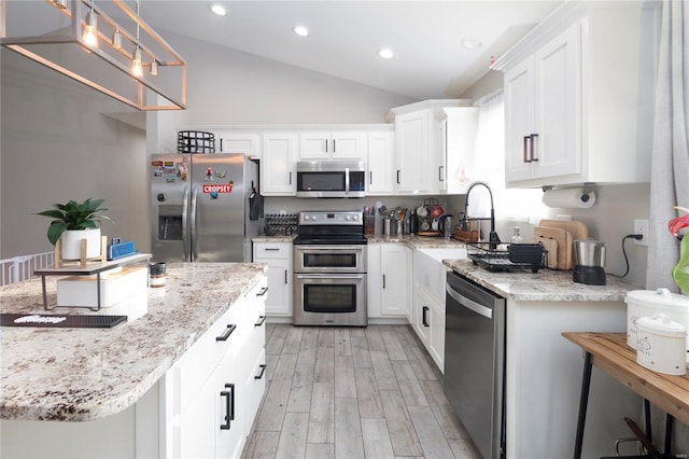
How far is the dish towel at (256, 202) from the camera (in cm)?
382.7
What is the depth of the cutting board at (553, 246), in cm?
197.0
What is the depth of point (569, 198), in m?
1.910
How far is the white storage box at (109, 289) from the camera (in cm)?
118.8
